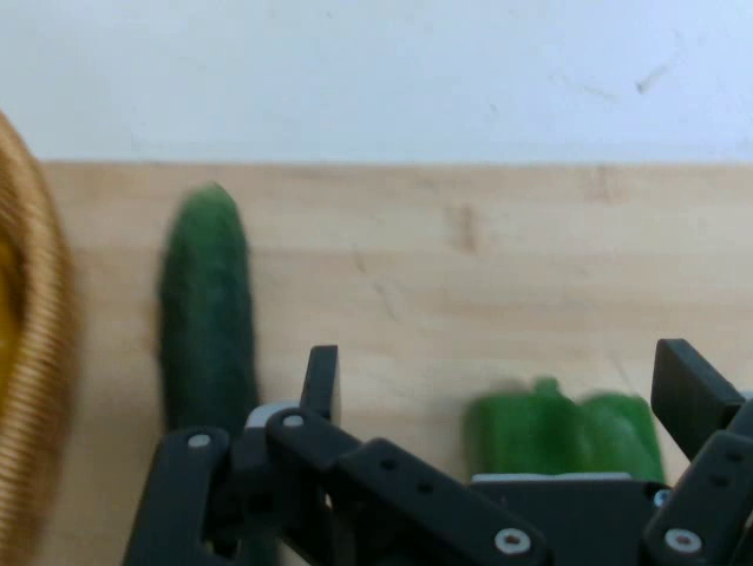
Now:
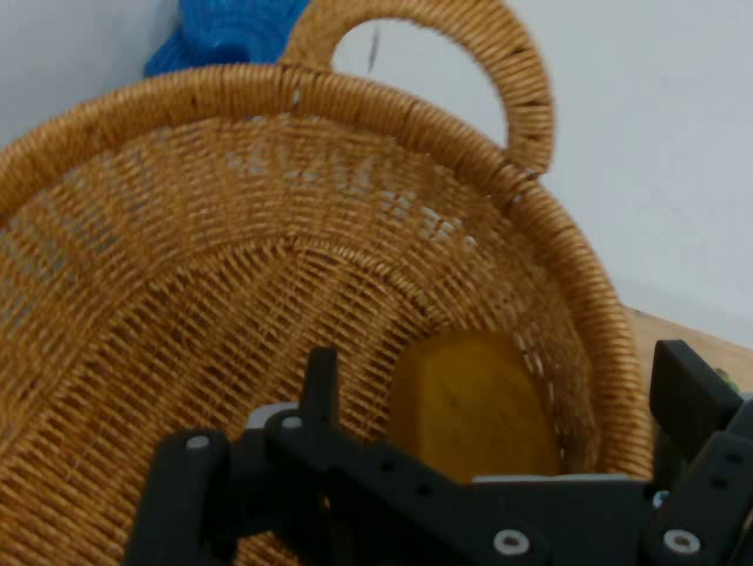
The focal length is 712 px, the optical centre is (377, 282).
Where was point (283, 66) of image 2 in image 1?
out of view
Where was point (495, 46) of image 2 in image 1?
out of view
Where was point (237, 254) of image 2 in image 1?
out of view
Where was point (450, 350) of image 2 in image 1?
out of view
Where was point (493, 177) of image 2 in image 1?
out of view
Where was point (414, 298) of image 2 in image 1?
out of view
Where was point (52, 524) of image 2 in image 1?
out of view
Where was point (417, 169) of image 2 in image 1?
out of view
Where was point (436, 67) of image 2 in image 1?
out of view
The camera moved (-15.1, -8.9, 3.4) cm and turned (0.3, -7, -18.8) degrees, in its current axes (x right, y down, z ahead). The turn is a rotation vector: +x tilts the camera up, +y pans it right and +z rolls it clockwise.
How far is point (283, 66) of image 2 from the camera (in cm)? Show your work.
In image 1: out of view, so can't triangulate
Estimated depth ≈ 28.8 cm
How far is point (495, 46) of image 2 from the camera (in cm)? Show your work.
In image 1: out of view, so can't triangulate
Estimated depth ≈ 24.1 cm
